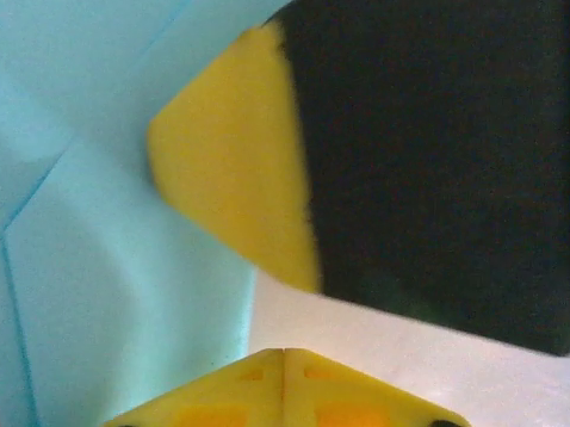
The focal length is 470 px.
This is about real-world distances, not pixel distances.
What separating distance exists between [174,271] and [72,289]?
1.9 cm

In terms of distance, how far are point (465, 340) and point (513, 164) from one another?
13.0 centimetres

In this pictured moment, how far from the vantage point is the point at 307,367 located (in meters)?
0.083

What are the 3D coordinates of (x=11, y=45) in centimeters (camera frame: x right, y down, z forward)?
(-4.3, -2.6, 7.2)

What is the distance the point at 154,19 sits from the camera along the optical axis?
8.6 cm

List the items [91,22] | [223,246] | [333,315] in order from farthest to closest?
[333,315] → [223,246] → [91,22]

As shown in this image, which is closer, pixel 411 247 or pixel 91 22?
pixel 411 247

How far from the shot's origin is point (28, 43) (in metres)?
0.073

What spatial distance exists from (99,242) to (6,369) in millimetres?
25

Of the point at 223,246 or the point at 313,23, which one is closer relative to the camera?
the point at 313,23

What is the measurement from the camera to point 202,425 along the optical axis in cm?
7.2

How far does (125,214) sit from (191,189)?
0.69 inches

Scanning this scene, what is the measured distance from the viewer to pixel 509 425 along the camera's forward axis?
190 millimetres

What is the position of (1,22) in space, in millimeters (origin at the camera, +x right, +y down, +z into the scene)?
(-44, -30, 71)

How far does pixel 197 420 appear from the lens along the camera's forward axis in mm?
71

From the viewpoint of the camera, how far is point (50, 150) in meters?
0.077

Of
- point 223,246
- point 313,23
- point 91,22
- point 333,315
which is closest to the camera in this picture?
point 313,23

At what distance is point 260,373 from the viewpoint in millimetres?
81

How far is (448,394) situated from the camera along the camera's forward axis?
15.9 centimetres

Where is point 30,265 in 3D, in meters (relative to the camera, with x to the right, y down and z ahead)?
(-0.042, 0.009, 0.076)

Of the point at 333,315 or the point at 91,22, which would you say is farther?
the point at 333,315

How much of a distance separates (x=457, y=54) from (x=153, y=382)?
0.079 meters
